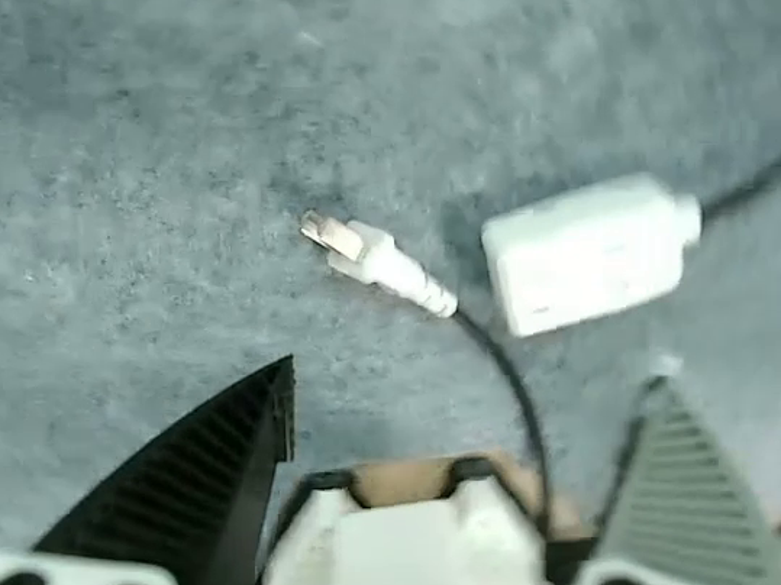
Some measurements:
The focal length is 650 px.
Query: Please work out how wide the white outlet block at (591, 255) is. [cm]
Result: Approximately 4 centimeters
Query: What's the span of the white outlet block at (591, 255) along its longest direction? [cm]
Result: Approximately 6 centimeters
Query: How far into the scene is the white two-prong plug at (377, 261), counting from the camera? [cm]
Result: Approximately 18 centimeters
